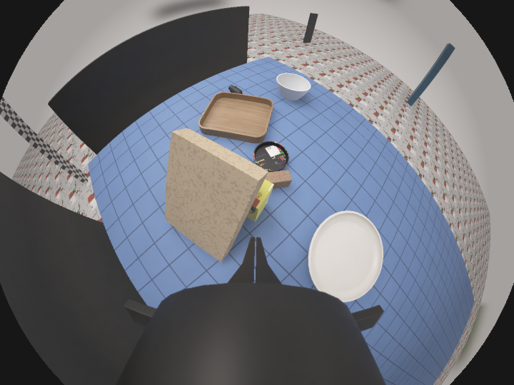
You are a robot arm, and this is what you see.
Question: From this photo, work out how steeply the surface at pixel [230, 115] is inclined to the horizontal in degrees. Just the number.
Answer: 0

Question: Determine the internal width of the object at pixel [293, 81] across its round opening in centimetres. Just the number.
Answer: 8.6

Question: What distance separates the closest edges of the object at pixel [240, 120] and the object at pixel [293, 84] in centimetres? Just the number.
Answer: 4.5

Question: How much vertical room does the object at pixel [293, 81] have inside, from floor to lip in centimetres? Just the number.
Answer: 4.1

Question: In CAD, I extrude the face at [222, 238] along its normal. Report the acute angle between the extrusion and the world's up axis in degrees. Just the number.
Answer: 53

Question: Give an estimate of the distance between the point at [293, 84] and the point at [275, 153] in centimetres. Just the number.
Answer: 25.0

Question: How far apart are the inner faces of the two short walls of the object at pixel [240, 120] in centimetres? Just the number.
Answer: 14.1

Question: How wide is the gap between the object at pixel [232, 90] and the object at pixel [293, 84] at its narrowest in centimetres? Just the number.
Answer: 9.2

